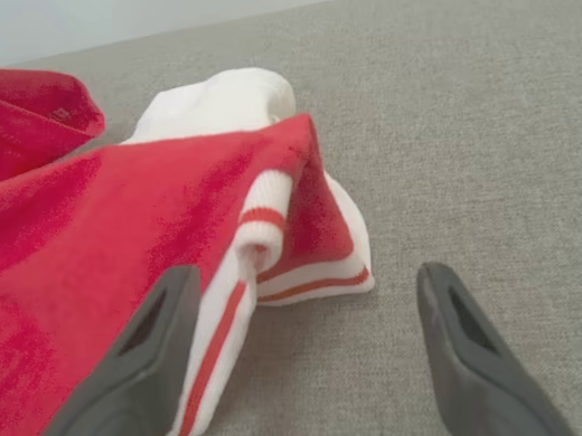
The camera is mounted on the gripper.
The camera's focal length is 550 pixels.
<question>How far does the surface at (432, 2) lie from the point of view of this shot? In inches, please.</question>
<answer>12.3</answer>
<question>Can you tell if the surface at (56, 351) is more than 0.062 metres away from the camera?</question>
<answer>Yes.</answer>
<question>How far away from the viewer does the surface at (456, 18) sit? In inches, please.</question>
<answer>11.2</answer>
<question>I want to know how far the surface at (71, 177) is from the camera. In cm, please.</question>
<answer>15.3</answer>
